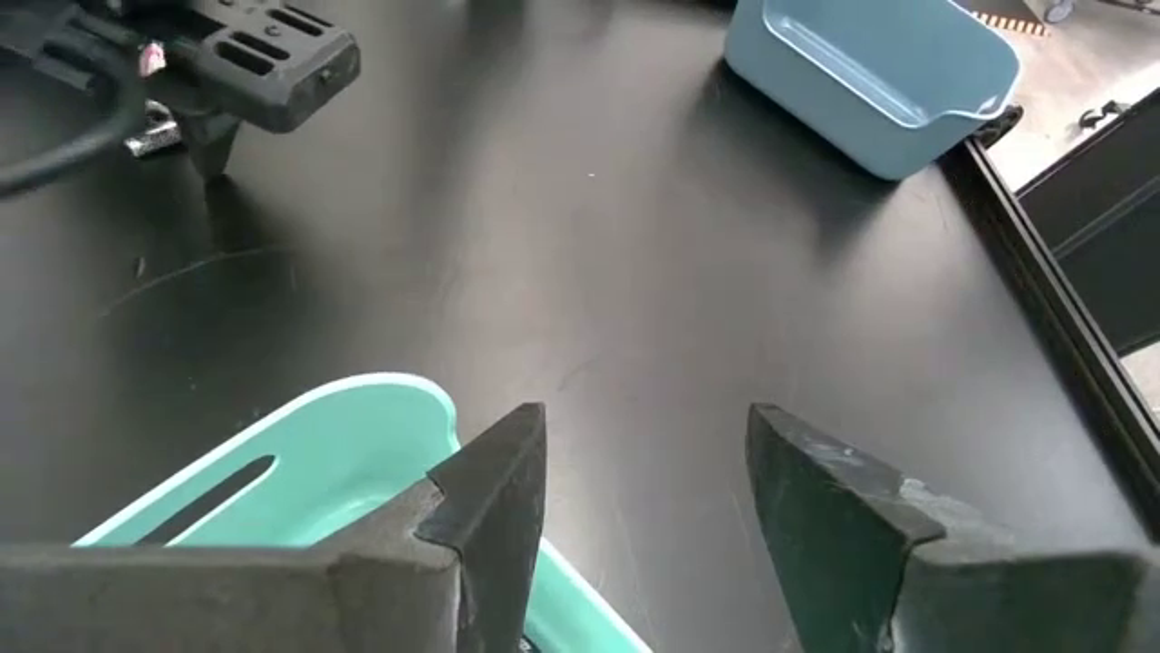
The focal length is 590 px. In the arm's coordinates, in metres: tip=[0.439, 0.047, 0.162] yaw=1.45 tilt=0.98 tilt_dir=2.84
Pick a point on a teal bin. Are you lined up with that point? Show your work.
Teal bin: pixel (356, 438)
Where the gripper would land if it went straight down: (508, 596)
Error right in the picture ≈ -0.065 m
Error up in the picture ≈ 0.038 m
Picture right, in the arm's axes = (cos(yaw), sin(yaw)) = (cos(1.45), sin(1.45)) = (0.121, 0.993)
Picture up, in the arm's axes = (-sin(yaw), cos(yaw)) = (-0.993, 0.121)
Move = error right × picture right + error up × picture up = -0.065 × (0.121, 0.993) + 0.038 × (-0.993, 0.121) = (-0.046, -0.060) m
Goal = tip + move = (0.439, 0.047) + (-0.046, -0.060) = (0.393, -0.013) m
Length of the move = √((-0.046)² + (-0.060)²) = 0.076 m
Lined up (within 0.02 m)? 0.076 ≥ 0.02, so no
